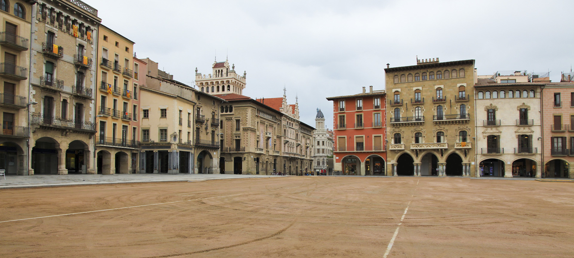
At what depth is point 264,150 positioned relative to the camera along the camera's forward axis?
7875 centimetres

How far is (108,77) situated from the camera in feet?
152

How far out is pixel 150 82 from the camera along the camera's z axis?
2222 inches

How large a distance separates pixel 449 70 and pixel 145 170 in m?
48.2

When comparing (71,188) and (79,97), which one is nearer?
(71,188)

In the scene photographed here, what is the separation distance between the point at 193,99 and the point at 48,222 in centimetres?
4926

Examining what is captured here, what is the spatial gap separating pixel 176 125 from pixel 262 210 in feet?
136

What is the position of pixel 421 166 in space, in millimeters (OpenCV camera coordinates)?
(22288, 6223, 65812)

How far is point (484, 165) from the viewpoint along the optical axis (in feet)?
206

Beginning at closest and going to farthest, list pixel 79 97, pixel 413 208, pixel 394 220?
pixel 394 220 < pixel 413 208 < pixel 79 97

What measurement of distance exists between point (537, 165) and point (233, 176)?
43.7 m

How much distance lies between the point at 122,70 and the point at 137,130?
27.1 feet

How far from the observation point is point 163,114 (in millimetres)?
52562

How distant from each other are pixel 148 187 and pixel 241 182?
40.0 feet

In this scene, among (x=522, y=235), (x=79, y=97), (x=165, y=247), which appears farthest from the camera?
(x=79, y=97)

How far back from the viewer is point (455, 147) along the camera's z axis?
201ft

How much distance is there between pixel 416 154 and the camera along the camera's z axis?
63469 millimetres

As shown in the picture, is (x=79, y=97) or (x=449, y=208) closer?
(x=449, y=208)

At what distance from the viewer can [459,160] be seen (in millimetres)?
63656

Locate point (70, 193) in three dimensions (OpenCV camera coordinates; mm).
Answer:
(-10187, 3034, 18688)

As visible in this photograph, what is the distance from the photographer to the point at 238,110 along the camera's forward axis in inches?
2913

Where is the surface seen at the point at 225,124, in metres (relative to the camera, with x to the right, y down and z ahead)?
(-11.68, -0.82, 75.06)

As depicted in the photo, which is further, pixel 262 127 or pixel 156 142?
pixel 262 127
